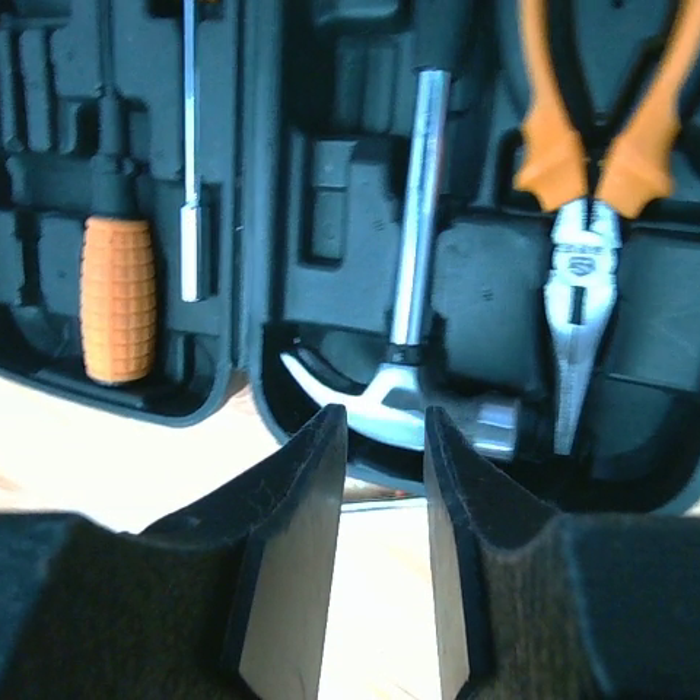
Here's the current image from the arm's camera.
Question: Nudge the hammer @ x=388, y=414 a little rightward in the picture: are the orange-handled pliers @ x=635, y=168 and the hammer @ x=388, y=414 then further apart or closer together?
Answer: closer together

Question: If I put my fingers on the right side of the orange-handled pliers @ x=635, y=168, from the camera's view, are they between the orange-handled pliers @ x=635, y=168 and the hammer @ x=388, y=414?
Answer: no

